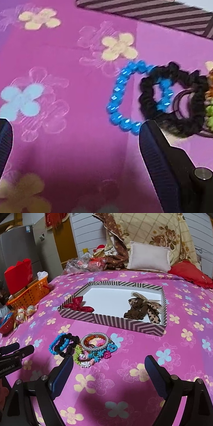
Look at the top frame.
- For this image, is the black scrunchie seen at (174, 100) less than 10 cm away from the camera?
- no
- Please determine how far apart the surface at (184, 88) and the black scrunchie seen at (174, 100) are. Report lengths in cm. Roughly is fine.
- Just about 2 cm.
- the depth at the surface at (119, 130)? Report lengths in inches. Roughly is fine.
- Its depth is about 8 in.
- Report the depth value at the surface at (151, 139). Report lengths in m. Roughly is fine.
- The camera is 0.11 m from the surface at (151, 139).
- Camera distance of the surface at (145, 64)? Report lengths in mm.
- Estimated at 219 mm.
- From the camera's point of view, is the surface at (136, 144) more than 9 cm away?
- yes
